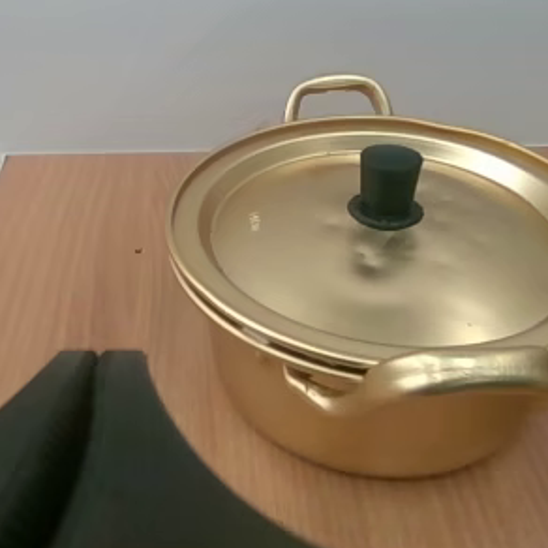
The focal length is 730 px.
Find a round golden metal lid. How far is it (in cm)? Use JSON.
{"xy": [517, 258], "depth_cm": 25.8}
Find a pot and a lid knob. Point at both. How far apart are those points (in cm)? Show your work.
Pot: pixel (400, 276), depth ≈ 24.7 cm
Lid knob: pixel (387, 209), depth ≈ 26.8 cm
Offset across the image ≈ 2.3 cm
Depth offset = 26.8 - 24.7 = 2.1 cm
Straight-line distance = √(offset across the image² + depth offset²) = √(2.3² + 2.1²) = 3.1 cm
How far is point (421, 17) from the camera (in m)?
0.44
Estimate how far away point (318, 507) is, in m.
0.26
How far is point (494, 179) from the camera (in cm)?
31.3
